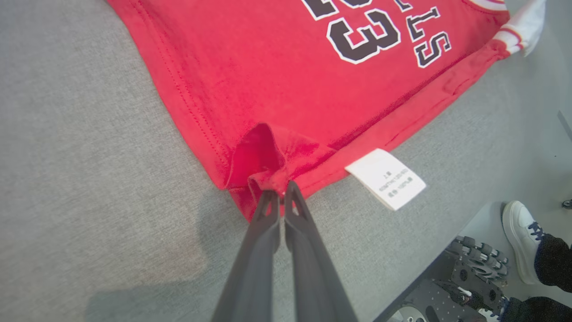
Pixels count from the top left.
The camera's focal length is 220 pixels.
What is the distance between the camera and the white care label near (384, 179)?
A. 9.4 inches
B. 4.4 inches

B

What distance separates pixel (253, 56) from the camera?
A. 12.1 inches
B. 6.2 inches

B

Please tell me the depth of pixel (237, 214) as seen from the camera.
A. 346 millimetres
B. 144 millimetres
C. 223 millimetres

B

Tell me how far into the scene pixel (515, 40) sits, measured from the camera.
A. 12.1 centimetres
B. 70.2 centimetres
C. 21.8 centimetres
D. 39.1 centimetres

C

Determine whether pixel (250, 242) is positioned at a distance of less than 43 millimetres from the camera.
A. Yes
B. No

B

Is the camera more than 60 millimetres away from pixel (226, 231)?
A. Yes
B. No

A

